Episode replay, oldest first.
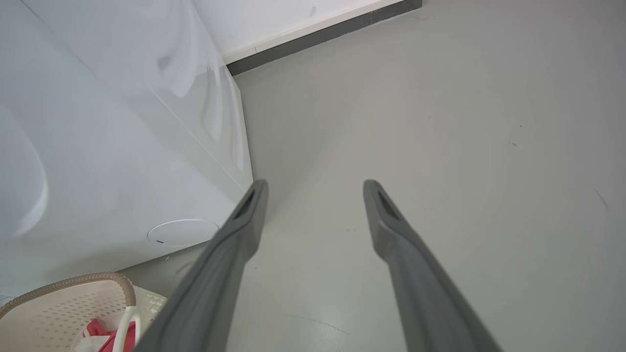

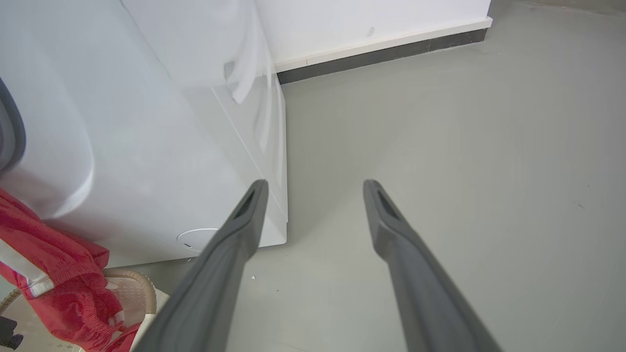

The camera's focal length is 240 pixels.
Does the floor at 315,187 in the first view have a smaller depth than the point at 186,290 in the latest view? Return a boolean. false
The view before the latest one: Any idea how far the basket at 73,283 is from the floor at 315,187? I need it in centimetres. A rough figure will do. 44
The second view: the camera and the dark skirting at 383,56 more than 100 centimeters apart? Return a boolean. false
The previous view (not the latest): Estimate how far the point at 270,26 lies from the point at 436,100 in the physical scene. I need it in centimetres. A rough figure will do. 55
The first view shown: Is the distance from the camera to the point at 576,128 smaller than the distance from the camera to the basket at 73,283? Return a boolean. false
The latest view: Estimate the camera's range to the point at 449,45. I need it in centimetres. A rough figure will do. 79
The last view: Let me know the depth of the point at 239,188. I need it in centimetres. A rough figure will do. 31
